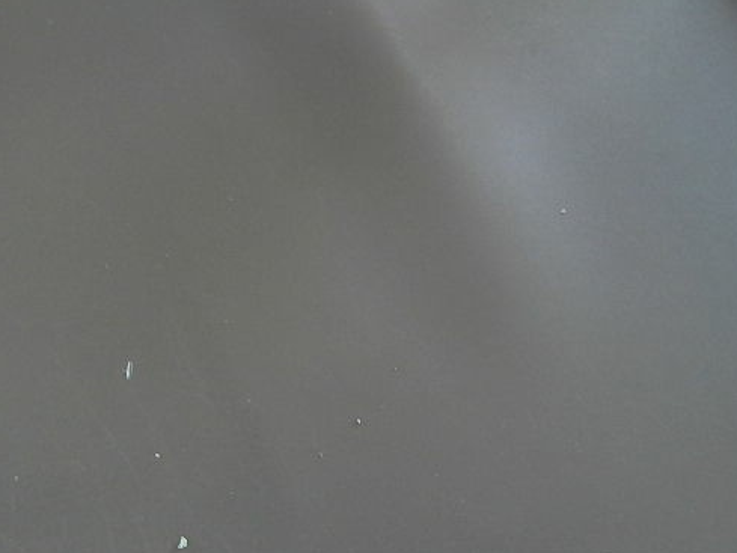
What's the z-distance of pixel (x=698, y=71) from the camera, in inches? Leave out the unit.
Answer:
12.3
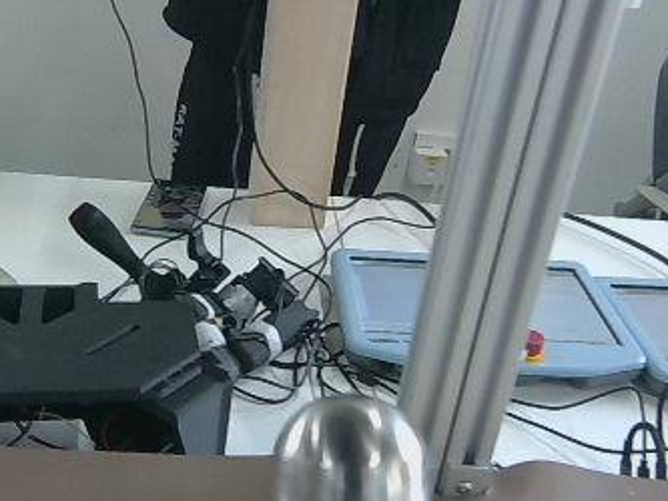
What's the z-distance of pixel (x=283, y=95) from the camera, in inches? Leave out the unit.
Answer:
43.6
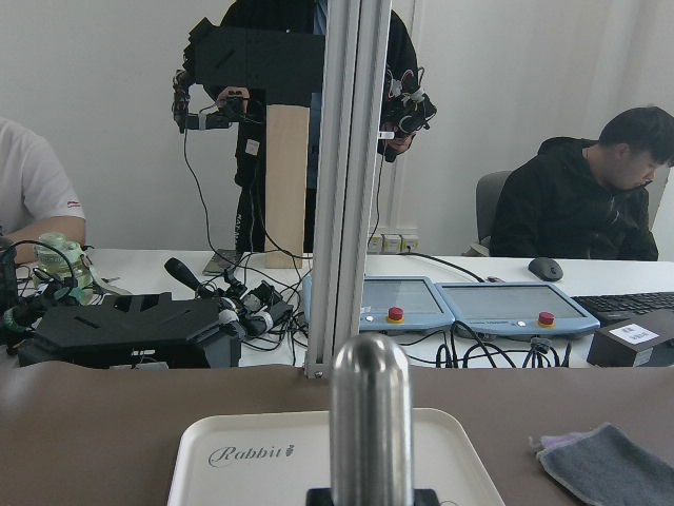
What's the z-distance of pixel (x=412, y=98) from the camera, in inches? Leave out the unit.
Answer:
45.9
